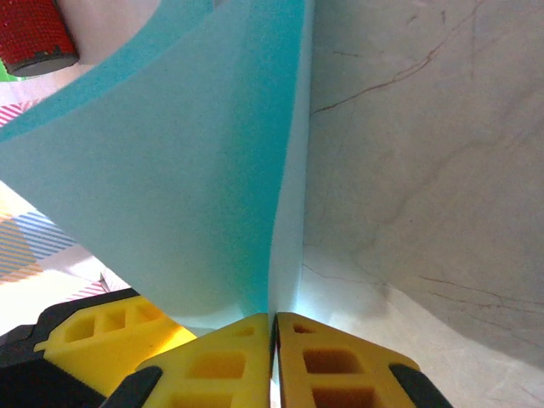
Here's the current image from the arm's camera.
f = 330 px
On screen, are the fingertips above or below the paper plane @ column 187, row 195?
In the photo, the fingertips are below the paper plane @ column 187, row 195.
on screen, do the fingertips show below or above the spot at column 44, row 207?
In the photo, the fingertips are below the spot at column 44, row 207.
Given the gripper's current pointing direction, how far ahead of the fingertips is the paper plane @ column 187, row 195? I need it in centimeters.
Still 2.2 centimeters.
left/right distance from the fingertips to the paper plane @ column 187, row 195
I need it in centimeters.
It's 2.5 centimeters to the left.
